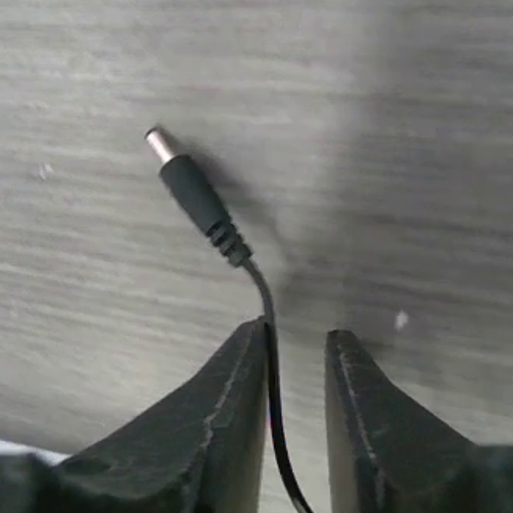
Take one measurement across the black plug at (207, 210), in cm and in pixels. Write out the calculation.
Physical size ≈ 3.6 cm
Edge pixels: (149, 132), (245, 261)
Size in pixels = √((245 − 149)² + (261 − 132)²) = 161 px
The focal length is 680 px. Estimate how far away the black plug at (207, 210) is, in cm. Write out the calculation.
Depth = focal length × physical size / size in pixels = 680 × 3.6 / 161 = 15.2 cm
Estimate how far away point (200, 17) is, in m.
0.14
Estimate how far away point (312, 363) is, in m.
0.16
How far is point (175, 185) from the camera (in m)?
0.15
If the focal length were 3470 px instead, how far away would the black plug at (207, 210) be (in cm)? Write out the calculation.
Depth = focal length × physical size / size in pixels = 3470 × 3.6 / 161 = 77.6 cm
